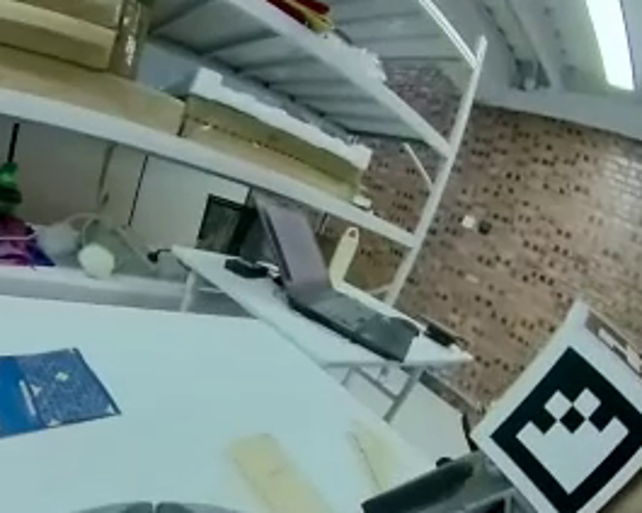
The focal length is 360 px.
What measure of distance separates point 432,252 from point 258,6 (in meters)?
3.677

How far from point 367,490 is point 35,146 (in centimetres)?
293.6

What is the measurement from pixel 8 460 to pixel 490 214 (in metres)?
4.386

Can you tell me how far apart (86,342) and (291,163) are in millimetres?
1094

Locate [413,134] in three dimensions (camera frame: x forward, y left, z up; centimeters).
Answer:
(191.1, -46.6, 59.2)

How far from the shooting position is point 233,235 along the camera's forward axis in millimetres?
1727

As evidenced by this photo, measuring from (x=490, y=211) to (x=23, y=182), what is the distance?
4.330 metres

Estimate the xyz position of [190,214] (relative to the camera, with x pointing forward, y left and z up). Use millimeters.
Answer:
(3308, 1187, 427)

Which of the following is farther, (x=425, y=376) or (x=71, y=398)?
(x=425, y=376)

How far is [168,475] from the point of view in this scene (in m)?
0.221

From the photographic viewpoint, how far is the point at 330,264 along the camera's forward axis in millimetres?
1567

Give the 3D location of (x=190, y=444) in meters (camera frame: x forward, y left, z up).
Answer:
(0.268, 0.100, -0.159)

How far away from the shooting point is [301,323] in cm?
82.0

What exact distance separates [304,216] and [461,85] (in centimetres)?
354.2

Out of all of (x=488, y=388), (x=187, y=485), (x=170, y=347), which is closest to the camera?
(x=187, y=485)

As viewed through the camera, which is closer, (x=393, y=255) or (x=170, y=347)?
(x=170, y=347)

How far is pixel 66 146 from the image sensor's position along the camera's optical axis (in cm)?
228.3

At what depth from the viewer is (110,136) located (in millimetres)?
800

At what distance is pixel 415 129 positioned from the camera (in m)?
1.745

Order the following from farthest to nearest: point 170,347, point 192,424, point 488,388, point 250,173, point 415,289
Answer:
1. point 415,289
2. point 488,388
3. point 250,173
4. point 170,347
5. point 192,424

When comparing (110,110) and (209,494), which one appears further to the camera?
(110,110)

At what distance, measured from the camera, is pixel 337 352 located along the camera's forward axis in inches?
28.41

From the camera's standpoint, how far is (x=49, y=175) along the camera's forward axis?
2231 millimetres
